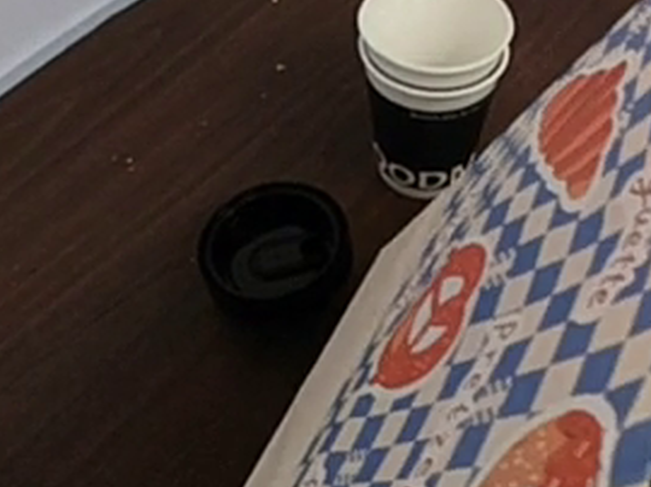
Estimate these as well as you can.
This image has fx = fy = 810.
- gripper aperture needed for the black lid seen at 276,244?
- 9.0 cm
